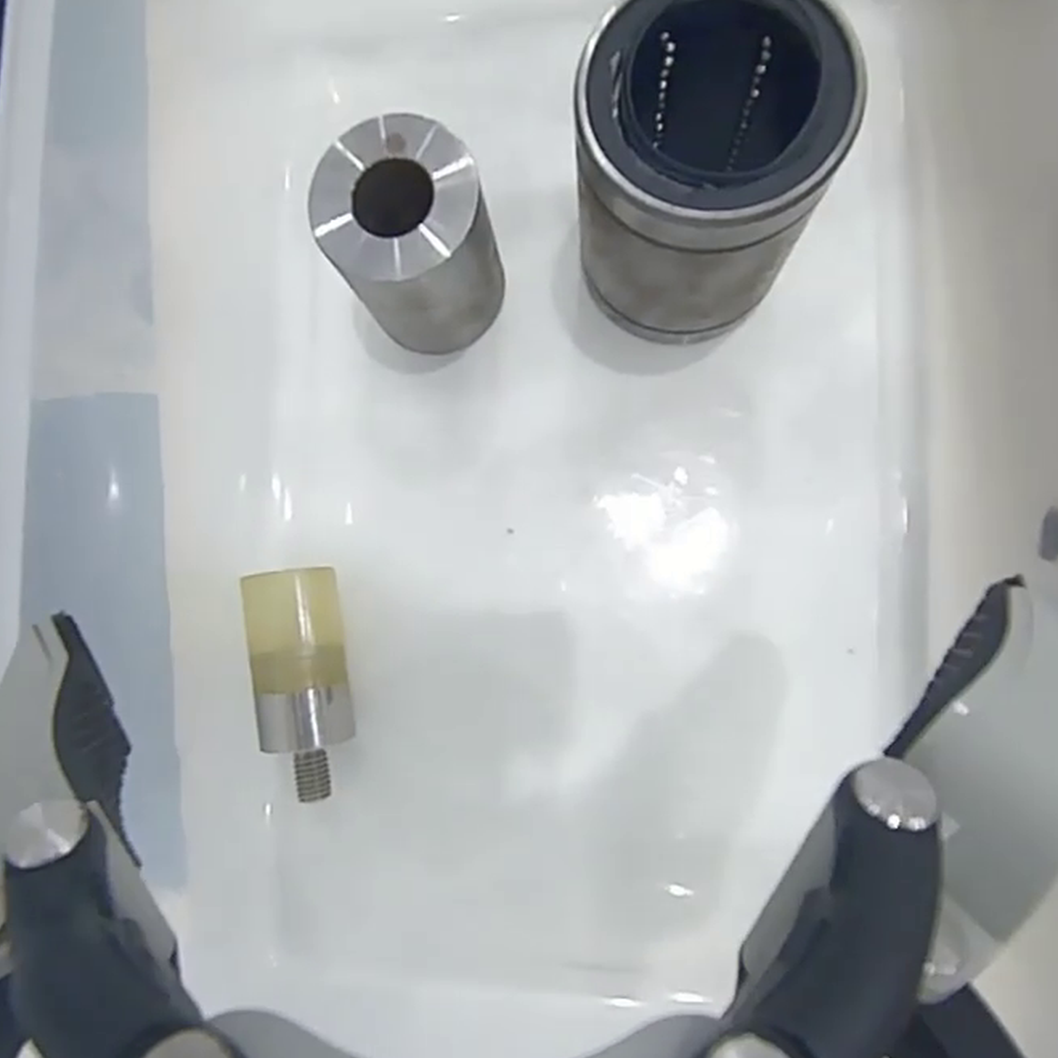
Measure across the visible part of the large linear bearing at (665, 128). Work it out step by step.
Real span ≈ 4.9 cm
Edges: (575, 77), (812, 211)
Span in pixels = √((812 − 575)² + (211 − 77)²) = 272 px
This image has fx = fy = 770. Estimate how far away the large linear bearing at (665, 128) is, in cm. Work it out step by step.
Distance = focal length × real span ÷ span in pixels = 770 × 4.9 ÷ 272 = 13.9 cm
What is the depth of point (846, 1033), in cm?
6.4
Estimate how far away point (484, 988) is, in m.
0.203
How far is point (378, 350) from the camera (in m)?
0.212
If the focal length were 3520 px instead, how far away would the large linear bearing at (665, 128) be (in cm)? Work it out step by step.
Distance = focal length × real span ÷ span in pixels = 3520 × 4.9 ÷ 272 = 63.4 cm
